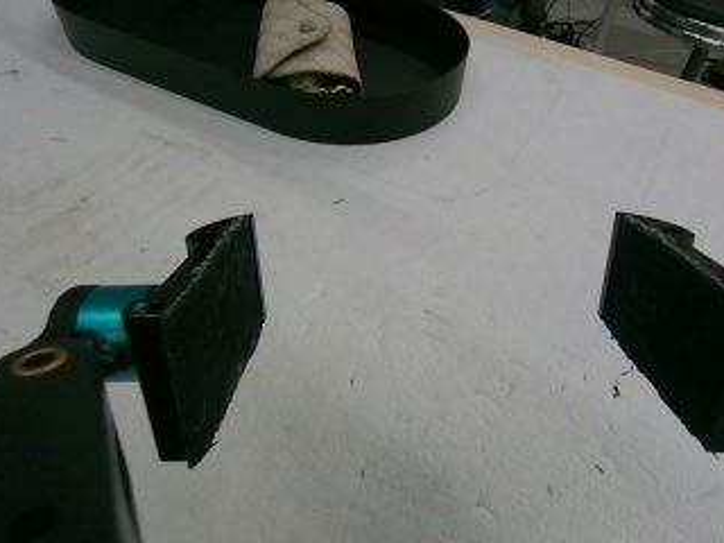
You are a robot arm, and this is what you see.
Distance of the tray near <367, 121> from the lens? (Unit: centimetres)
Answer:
The range from the camera to the tray near <367, 121> is 26.3 centimetres.
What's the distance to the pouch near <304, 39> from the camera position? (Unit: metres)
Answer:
In camera coordinates, the pouch near <304, 39> has a depth of 0.285 metres.
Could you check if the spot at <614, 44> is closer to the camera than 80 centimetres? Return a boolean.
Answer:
False
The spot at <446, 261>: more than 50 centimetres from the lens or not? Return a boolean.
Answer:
False
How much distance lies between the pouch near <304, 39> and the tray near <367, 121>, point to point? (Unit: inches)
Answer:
A straight line from the pouch near <304, 39> to the tray near <367, 121> would be 2.7 inches long.
